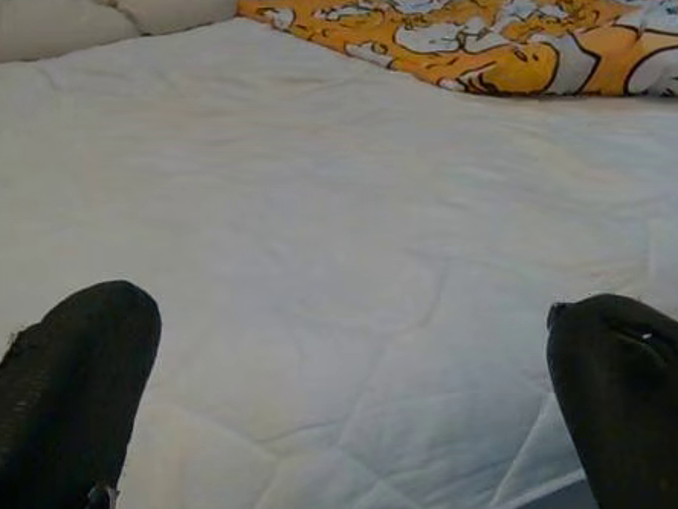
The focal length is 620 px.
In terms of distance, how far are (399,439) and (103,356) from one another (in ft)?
1.114

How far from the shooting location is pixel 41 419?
0.204ft

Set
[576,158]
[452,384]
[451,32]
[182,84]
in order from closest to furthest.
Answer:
[452,384] < [576,158] < [182,84] < [451,32]

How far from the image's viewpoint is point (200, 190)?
659 mm

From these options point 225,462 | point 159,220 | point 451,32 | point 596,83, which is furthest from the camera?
point 451,32

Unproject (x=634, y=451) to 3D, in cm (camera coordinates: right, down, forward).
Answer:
(3.6, 2.4, 7.8)

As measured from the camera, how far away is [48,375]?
6.8 centimetres

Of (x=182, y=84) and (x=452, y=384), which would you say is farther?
(x=182, y=84)

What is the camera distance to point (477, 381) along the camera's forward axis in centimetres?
42.8

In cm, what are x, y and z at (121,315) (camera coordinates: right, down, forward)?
(-3.1, 0.9, 8.8)

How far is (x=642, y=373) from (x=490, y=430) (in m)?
0.354

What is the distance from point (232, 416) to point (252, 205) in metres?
0.281

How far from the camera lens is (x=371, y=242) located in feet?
1.826

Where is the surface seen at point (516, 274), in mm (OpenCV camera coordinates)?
(142, 16, 513)

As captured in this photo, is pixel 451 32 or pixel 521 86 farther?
pixel 451 32

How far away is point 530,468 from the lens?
0.419 metres

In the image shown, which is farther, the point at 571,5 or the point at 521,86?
the point at 571,5

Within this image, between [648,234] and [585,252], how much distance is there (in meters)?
0.066

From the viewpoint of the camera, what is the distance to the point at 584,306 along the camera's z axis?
94mm

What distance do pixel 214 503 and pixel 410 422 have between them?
0.131 meters

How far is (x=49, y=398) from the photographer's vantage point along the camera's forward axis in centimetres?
6.5

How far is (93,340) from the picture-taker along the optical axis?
7.7 cm

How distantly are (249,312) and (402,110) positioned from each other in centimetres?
45.7
